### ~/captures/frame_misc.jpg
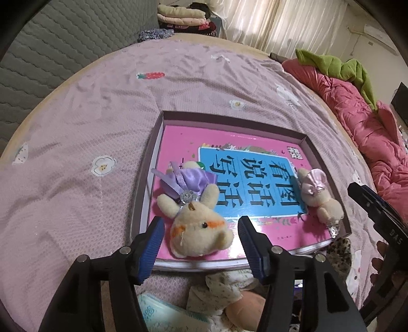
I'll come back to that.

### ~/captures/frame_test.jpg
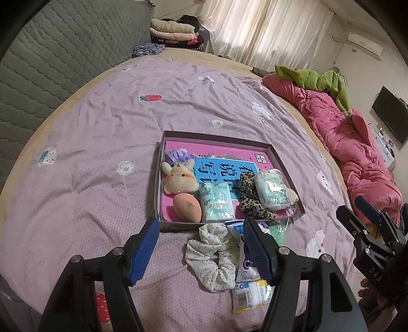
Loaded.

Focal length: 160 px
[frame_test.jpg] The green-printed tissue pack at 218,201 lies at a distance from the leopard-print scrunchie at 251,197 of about 7.7cm.
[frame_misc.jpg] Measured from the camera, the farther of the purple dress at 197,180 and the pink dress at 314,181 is the pink dress.
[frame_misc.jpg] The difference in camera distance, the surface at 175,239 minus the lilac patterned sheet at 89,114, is -9.3cm.
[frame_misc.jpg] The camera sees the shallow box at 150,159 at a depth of 19.0cm.
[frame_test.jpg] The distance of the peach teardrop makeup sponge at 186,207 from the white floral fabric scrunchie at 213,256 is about 9.5cm.
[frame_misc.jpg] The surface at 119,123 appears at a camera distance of 23.2cm.
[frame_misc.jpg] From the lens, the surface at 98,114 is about 23.2cm away.
